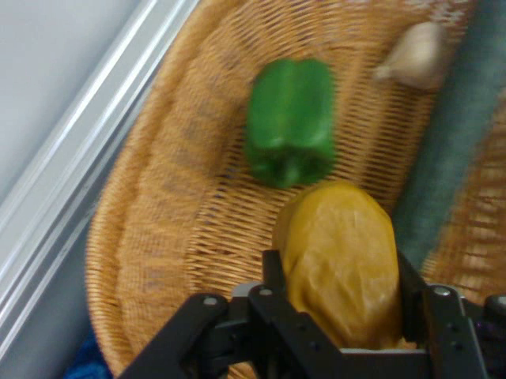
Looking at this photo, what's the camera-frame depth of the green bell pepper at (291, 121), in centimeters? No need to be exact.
31 cm
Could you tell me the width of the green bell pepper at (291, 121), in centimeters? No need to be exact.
6 cm
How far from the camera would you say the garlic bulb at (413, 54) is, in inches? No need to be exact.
14 in
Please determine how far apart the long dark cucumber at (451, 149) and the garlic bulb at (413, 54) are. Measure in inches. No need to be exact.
4 in
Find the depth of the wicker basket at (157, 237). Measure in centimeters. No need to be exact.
35 cm
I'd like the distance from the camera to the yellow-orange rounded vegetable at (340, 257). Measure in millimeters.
157 mm
